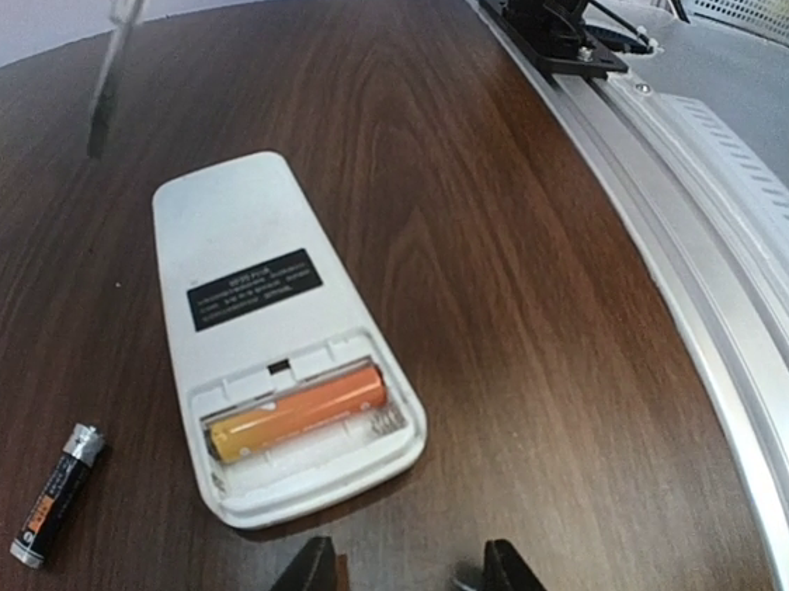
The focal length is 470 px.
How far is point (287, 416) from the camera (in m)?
0.105
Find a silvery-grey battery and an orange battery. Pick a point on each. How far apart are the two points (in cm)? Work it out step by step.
Silvery-grey battery: pixel (31, 546), depth ≈ 8.3 cm
Orange battery: pixel (249, 431), depth ≈ 10.1 cm
Offset across the image ≈ 6.7 cm
Depth offset = 10.1 - 8.3 = 1.8 cm
Distance = √(offset across the image² + depth offset²) = √(6.7² + 1.8²) = 6.9 cm
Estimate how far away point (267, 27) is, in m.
0.345
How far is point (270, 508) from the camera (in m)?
0.094
